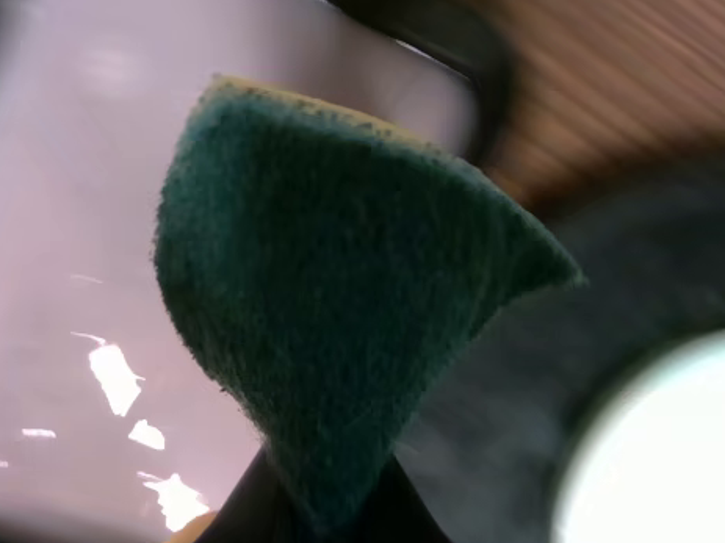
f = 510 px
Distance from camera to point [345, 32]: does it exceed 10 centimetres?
yes
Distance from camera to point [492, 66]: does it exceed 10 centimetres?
yes
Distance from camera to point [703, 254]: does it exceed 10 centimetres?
yes
